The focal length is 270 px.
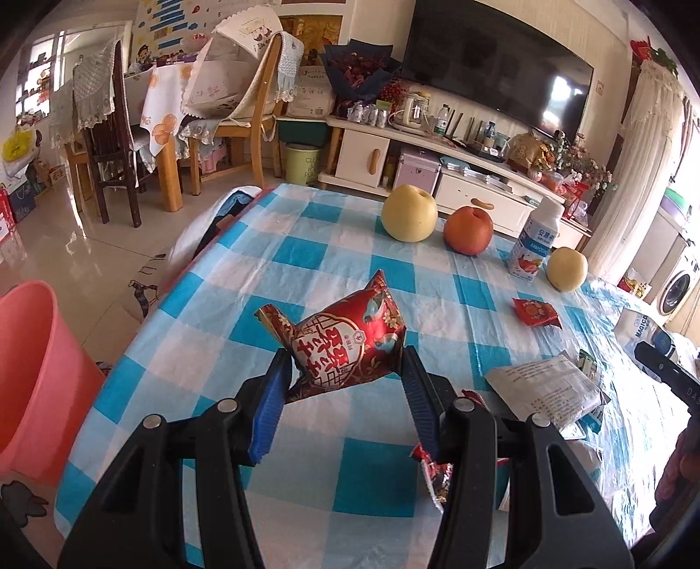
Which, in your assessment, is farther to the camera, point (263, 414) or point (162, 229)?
point (162, 229)

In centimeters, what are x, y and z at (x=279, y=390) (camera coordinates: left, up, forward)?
(2.6, -4.1, 9.7)

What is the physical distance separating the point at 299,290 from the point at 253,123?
1185 mm

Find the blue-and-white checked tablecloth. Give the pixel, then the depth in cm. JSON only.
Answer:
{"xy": [306, 244], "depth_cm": 32.9}

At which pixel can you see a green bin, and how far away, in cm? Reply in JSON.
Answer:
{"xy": [302, 164], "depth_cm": 142.1}

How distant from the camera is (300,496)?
13.1 cm

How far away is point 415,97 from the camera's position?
110.4 cm

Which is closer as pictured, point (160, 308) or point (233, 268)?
point (160, 308)

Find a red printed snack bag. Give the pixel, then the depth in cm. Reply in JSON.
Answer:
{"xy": [350, 337], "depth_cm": 11.2}

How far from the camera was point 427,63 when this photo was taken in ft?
3.505

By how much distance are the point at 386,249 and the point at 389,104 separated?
1295 millimetres

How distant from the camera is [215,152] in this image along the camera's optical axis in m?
1.444

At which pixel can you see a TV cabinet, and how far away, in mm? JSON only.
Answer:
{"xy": [463, 194], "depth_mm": 1297}

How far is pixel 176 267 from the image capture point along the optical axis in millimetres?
279

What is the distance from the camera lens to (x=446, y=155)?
4.252 ft

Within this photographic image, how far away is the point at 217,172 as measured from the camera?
1.471 metres

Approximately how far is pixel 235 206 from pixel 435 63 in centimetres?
148.5

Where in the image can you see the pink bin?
[34,385]

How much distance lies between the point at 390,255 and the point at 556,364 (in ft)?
0.801

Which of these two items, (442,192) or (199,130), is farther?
(442,192)

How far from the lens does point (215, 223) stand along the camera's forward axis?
12.86 inches

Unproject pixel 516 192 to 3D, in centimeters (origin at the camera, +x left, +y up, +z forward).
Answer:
(-98.7, 53.9, 125.2)
